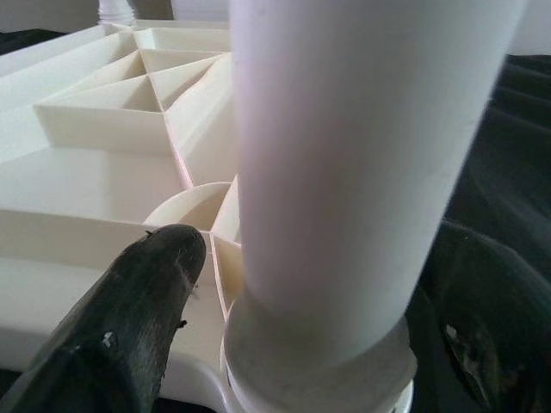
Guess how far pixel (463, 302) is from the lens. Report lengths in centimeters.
7.0 centimetres

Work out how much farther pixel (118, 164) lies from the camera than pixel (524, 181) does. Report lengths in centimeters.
3.3 centimetres

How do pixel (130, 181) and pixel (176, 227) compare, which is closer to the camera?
pixel (176, 227)

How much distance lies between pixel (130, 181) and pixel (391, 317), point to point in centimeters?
19.6 centimetres

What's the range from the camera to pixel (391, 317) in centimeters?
6.6 centimetres

